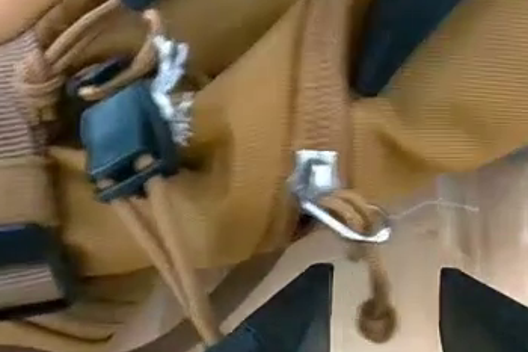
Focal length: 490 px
Q: how far ahead of the gripper tips is the black buckle seen at x=5, y=243 along its axis
Give it in mm.
A: 13
Q: So is the black buckle seen at x=5, y=243 left of the fingers, or right of them?
A: left
Q: Using the camera on my hand, how far up or down is the black buckle seen at x=5, y=243 from where I point? Give it in mm. Count down as positive.
A: -6
